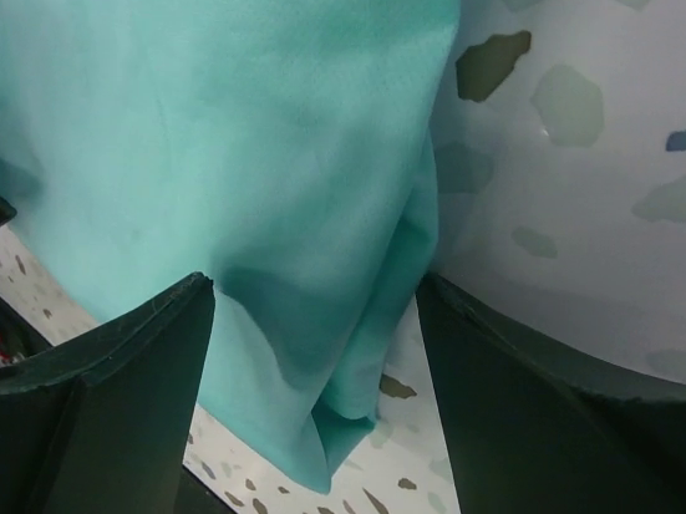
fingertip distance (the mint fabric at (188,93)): 0.07 metres
